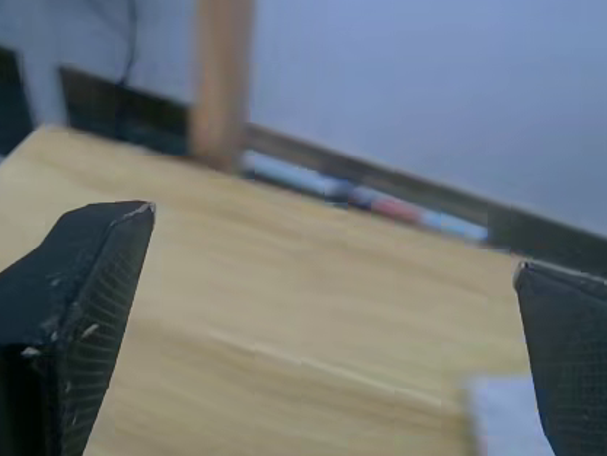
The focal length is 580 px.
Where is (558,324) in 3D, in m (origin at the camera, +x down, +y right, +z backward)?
(0.015, 0.040, -0.091)

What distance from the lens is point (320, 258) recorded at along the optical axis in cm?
31.8

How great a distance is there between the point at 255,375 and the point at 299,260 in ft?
0.24

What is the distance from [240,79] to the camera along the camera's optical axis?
0.34m

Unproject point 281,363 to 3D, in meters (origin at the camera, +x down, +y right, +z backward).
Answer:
(0.064, -0.010, -0.271)

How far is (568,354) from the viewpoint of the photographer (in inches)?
3.42

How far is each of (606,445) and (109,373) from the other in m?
0.07

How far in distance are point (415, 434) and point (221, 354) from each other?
96mm

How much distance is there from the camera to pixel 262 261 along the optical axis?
317mm

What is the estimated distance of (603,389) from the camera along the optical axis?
0.08 meters

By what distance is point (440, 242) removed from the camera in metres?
0.32

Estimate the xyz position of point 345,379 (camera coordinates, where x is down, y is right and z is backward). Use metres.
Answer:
(0.070, 0.019, -0.265)

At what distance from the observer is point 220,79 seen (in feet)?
1.07

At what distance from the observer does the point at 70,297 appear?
0.218 ft

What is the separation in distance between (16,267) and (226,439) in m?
0.20

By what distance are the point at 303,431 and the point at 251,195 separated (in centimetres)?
15.5

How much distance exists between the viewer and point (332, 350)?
276 mm
